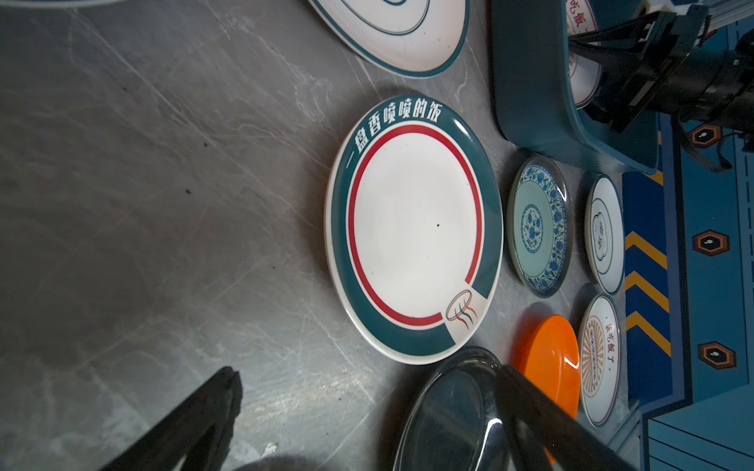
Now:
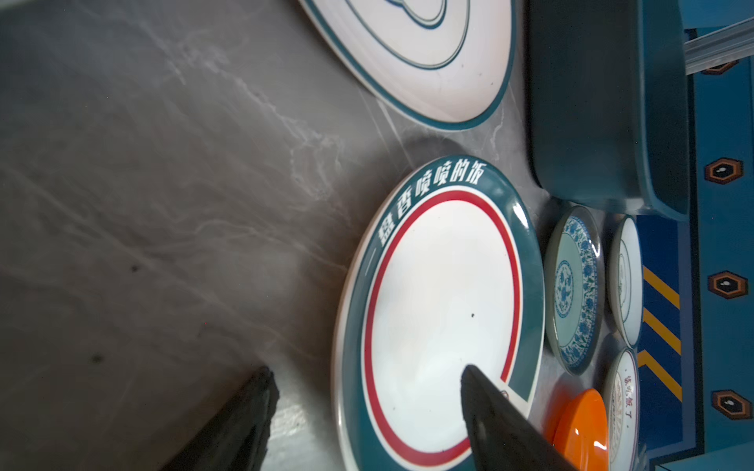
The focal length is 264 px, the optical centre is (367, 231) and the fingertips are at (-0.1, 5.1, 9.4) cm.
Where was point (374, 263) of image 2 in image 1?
[353, 164]
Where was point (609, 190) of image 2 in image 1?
[554, 133]
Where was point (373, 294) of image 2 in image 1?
[353, 187]
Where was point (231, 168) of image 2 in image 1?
[258, 93]
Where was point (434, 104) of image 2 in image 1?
[400, 58]
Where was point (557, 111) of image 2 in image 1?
[510, 71]
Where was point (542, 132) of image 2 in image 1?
[501, 92]
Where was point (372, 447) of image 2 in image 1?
[358, 294]
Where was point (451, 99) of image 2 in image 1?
[414, 56]
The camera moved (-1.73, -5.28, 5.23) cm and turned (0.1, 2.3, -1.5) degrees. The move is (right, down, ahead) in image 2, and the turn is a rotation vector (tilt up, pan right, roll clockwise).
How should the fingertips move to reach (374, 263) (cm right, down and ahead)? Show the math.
Match in image 1: (353, 164)
Lens distortion: small
Without the rotation = (353, 164) rotated by (-0.1, -2.3, 1.5) degrees = (344, 164)
Shift in y = 164 - 263 = -99 px
Pixels from centre = 164 - 231 = -67 px
Depth = (focal length × move down - pixels from centre × move ahead) / shift = (264 × (-5.28) - (-67) × 5.23) / (-99) = (-1393.92 - (-350.41)) / (-99) = -1043.51 / (-99) = 10.5 cm
Right of the camera = (x - centre x) × depth / focal length = (374 - 367) × 10.5 / 264 = 0.3 cm
Down from the camera = (y - centre y) × depth / focal length = (263 - 231) × 10.5 / 264 = 1.3 cm
From the fingertips = (right, down, depth) - fingertips = (0.3, 1.3, 10.5) - (-0.1, 5.1, 9.4) = (0.4, -3.8, 1.1) cm
If I closed now, would that point be between the fingertips? no
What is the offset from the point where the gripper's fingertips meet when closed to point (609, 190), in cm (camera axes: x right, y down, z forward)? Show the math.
Match in image 1: (554, 133)
Lens distortion: small
Without the rotation = (554, 133) rotated by (-0.1, -2.3, 1.5) degrees = (541, 141)
Shift in x = 541 - 609 = -68 px
Pixels from centre = 541 - 367 = 174 px
Depth = (focal length × move right - pixels from centre × move ahead) / shift = (264 × (-1.73) - 174 × 5.23) / (-68) = (-456.72 - 910.02) / (-68) = -1366.74 / (-68) = 20.1 cm
Right of the camera ≈ 18.5 cm
Down from the camera ≈ -2.9 cm
From the fingertips = (right, down, depth) - fingertips = (18.5, -2.9, 20.1) - (-0.1, 5.1, 9.4) = (18.6, -8.0, 10.7) cm
If I closed now, would that point be between the fingertips? no
